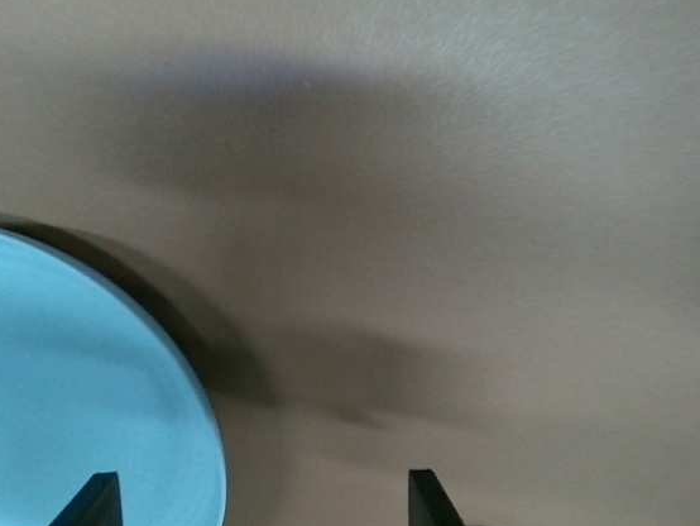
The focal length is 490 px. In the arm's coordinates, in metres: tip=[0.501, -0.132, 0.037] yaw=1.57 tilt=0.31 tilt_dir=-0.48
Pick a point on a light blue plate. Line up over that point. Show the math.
Light blue plate: at (19, 400)
Going straight down, the gripper lands at: (285, 408)
Error right in the picture ≈ -0.119 m
Error up in the picture ≈ -0.004 m
Picture right, in the arm's axes = (cos(yaw), sin(yaw)) = (cos(1.57), sin(1.57)) = (0.001, 1.000)
Picture up, in the arm's axes = (-sin(yaw), cos(yaw)) = (-1.000, 0.001)
Move = error right × picture right + error up × picture up = -0.119 × (0.001, 1.000) + (-0.004) × (-1.000, 0.001) = (0.004, -0.119) m
New position = tip + move = (0.501, -0.132) + (0.004, -0.119) = (0.505, -0.251) m
Distance to move = √(0.004² + (-0.119)²) = 0.119 m
Lined up before the move (within 0.02 m)? 0.119 ≥ 0.02, so no
